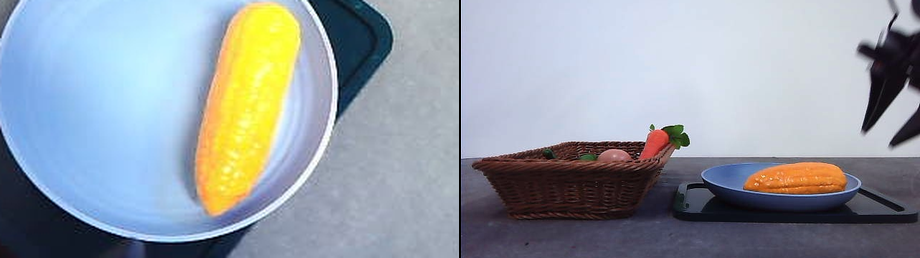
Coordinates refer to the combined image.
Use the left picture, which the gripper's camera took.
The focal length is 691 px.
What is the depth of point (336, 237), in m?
0.432
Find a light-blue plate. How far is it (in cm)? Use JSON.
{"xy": [98, 72], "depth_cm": 44.2}
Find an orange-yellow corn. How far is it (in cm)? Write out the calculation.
Position in the image: (246, 104)
Opposite edges: (215, 216), (273, 3)
Apparent size = sqrt((273 - 215)^2 + (216 - 3)^2) = 221 px
Actual size: about 14.1 cm
Depth = focal length * actual size / apparent size = 691 * 14.1 / 221 = 44.1 cm
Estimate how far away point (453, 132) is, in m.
0.479
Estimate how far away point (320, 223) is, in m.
0.434
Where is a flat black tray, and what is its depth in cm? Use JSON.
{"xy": [348, 12], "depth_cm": 49.7}
